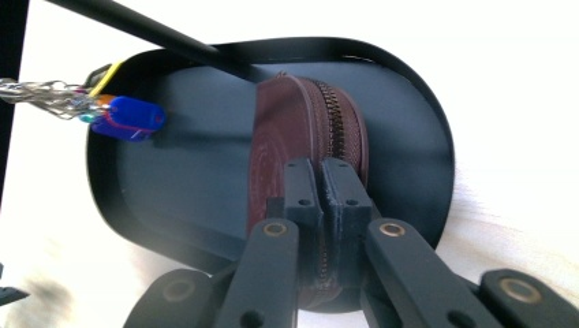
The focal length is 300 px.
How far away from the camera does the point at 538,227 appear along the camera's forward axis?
0.14m

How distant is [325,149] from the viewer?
0.14m

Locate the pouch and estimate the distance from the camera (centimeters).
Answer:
[287, 116], 15.2 centimeters

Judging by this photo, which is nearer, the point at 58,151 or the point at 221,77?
the point at 221,77

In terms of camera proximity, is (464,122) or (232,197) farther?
(232,197)

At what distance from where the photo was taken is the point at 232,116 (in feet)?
0.73

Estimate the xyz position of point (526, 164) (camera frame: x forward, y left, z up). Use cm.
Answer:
(14.2, -11.4, 0.0)

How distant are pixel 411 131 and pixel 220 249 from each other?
15.8 cm

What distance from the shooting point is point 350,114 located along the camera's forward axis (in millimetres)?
147

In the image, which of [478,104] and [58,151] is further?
[58,151]

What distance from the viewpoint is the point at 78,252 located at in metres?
0.32

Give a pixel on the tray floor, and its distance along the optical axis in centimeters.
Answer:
(191, 170), 24.3 centimeters

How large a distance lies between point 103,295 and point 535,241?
1.154 feet

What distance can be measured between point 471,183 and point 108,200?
288 millimetres

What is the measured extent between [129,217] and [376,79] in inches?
9.57

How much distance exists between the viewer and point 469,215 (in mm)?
152

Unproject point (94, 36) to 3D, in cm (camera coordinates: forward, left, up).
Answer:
(32.0, 21.1, 13.9)

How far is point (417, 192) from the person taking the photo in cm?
16.1

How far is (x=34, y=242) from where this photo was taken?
36.5 centimetres
